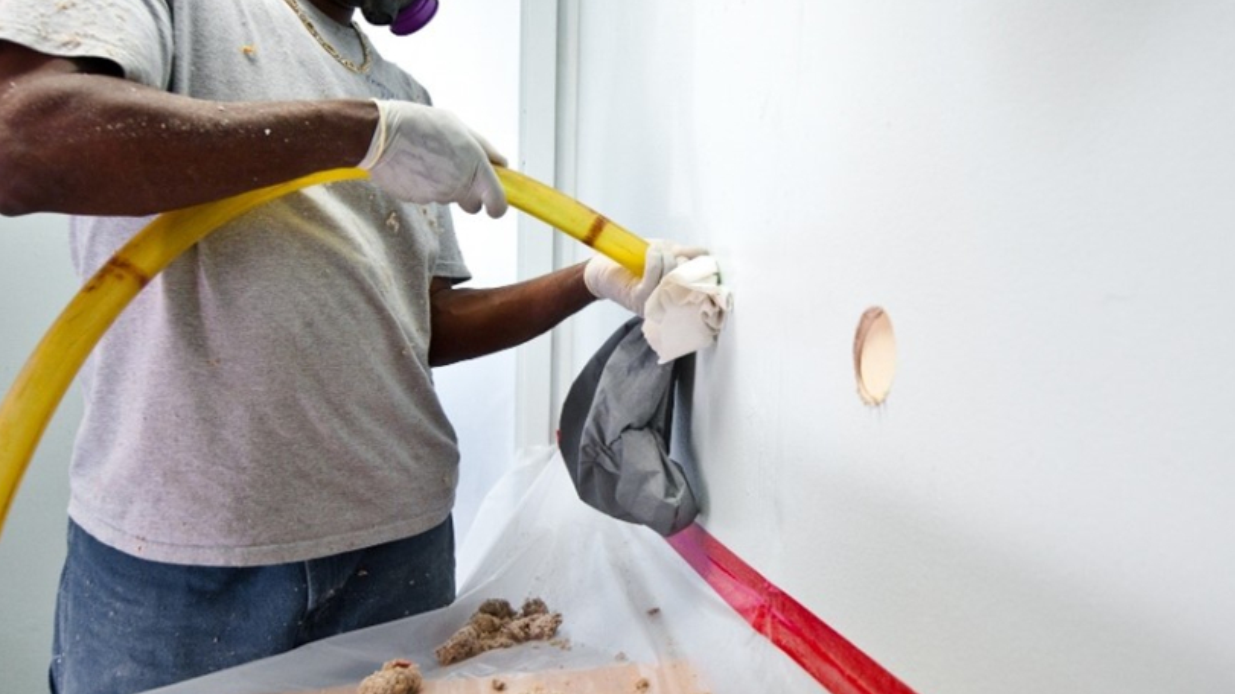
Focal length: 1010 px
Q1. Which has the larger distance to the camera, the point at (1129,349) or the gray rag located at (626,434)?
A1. the gray rag located at (626,434)

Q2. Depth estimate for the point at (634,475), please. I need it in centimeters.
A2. around 92.7 cm

